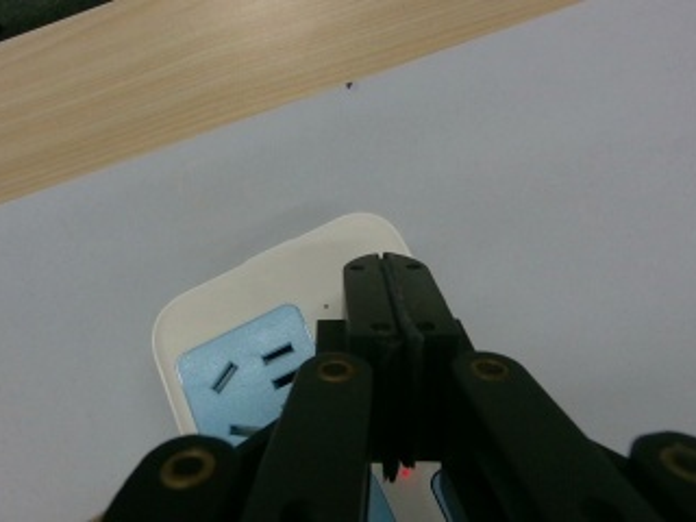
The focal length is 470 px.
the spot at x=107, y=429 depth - 14 centimeters.
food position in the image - No food in this image.
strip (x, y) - x=242, y=316
